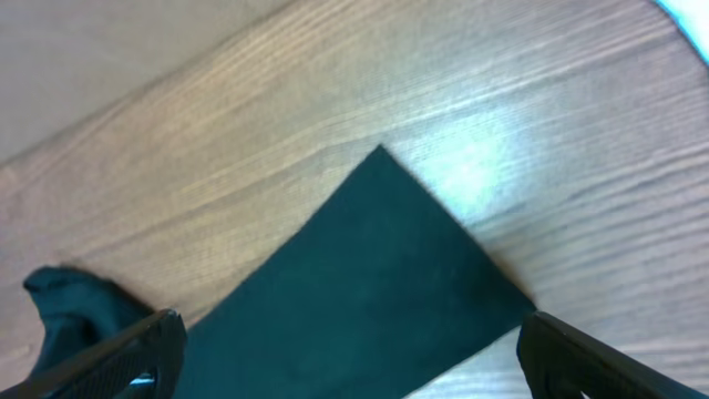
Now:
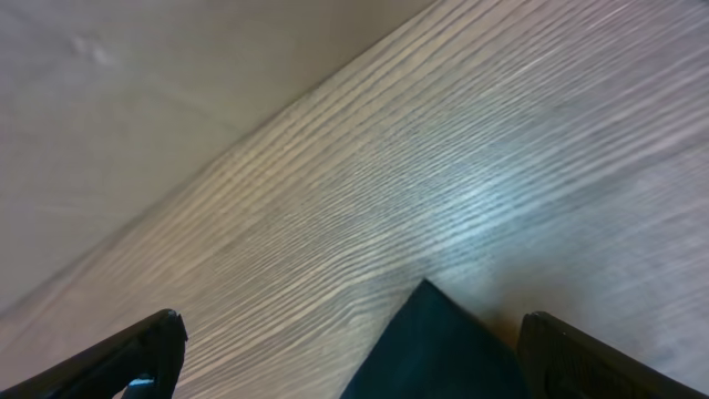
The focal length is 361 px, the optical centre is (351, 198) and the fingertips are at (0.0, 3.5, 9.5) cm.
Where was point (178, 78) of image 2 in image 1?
out of view
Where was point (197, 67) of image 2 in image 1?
out of view
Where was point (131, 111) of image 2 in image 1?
out of view
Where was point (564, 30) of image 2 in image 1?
out of view
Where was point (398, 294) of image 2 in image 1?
[360, 155]
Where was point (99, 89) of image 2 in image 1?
out of view
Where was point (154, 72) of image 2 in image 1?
out of view
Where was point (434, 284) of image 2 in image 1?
[387, 151]
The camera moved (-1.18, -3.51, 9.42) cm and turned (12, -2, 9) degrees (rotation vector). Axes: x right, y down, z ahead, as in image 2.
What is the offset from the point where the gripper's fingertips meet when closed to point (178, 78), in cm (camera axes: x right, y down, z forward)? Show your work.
Match in image 1: out of view, so can't triangulate
Depth ≈ 22.7 cm
Right of the camera = (x - centre x) * depth / focal length = (178 - 351) * 22.7 / 361 = -10.9 cm
Down from the camera = (y - centre y) * depth / focal length = (78 - 198) * 22.7 / 361 = -7.5 cm
From the fingertips = (right, down, depth) - fingertips = (-10.9, -7.5, 22.7) - (0.0, 3.5, 9.5) = (-10.9, -11.0, 13.2) cm
Would the fingertips close on that exact spot? no
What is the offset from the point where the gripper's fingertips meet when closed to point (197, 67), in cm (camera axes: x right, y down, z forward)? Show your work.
Match in image 1: out of view, so can't triangulate
Depth ≈ 22.5 cm
Right of the camera = (x - centre x) * depth / focal length = (197 - 351) * 22.5 / 361 = -9.6 cm
Down from the camera = (y - centre y) * depth / focal length = (67 - 198) * 22.5 / 361 = -8.2 cm
From the fingertips = (right, down, depth) - fingertips = (-9.6, -8.2, 22.5) - (0.0, 3.5, 9.5) = (-9.6, -11.7, 13.0) cm
Would the fingertips close on that exact spot? no
